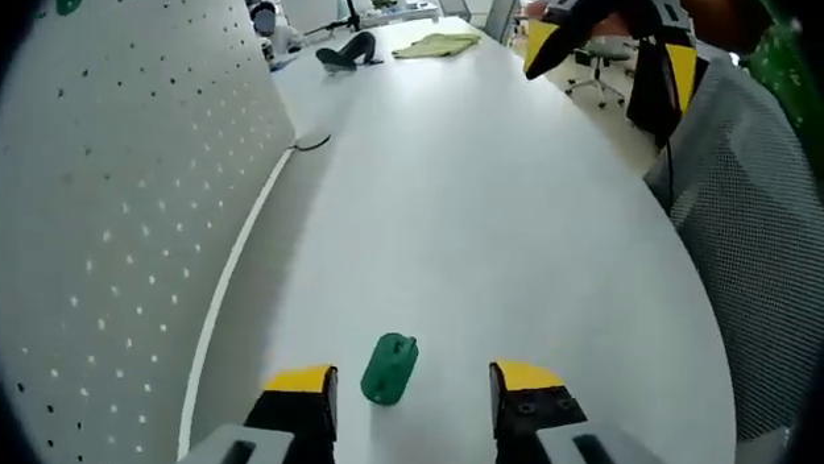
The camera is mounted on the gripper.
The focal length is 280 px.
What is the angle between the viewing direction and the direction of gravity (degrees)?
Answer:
42°
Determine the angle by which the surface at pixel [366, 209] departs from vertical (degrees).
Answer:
90°
